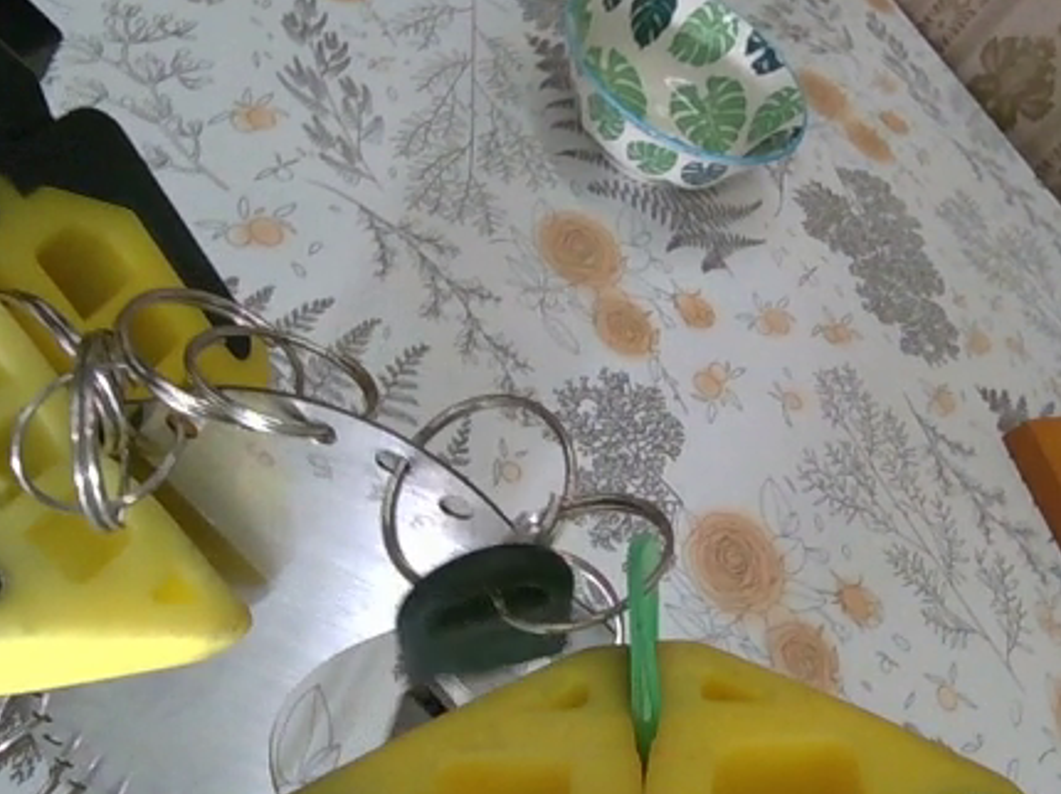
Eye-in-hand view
Operator: Looking at the patterned bowl @ [689, 99] and the key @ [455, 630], which would be longer if you measured them in real life?
Robot: patterned bowl
Operator: Left or right: which way does the key travel to reach the patterned bowl @ [689, 99] in this shot?
Robot: right
Operator: In the image, to move the key to the patterned bowl @ [689, 99], is the direction down or up?
Robot: up
Operator: Depth from the camera, the key as reference: is the patterned bowl @ [689, 99] farther or closer?
Robot: farther
